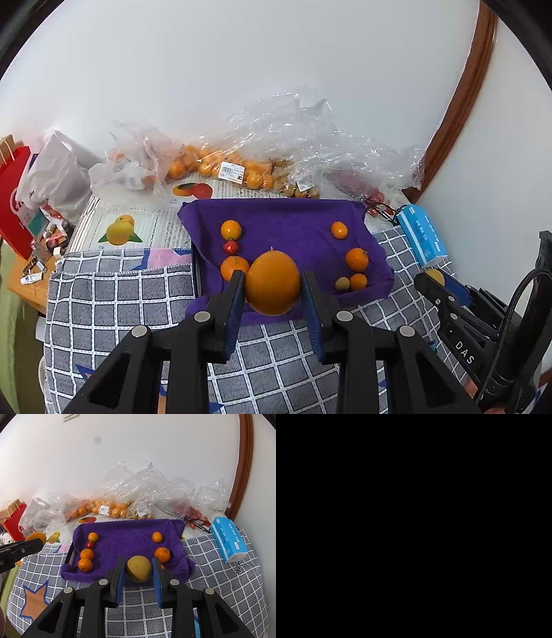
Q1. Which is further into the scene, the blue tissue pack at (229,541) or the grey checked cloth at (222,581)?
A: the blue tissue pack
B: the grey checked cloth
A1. A

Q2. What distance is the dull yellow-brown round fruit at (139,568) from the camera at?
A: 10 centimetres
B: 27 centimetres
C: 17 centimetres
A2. A

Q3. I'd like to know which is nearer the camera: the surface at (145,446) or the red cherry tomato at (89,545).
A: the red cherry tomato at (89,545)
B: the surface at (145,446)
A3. A

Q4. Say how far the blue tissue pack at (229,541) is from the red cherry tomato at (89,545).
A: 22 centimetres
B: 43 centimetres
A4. B

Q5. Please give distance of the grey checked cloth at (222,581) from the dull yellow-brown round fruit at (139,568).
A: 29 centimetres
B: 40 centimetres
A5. A

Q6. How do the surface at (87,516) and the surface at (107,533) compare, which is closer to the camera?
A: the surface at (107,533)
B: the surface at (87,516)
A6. A

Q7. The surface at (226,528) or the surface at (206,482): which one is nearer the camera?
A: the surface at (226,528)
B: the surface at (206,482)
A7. A

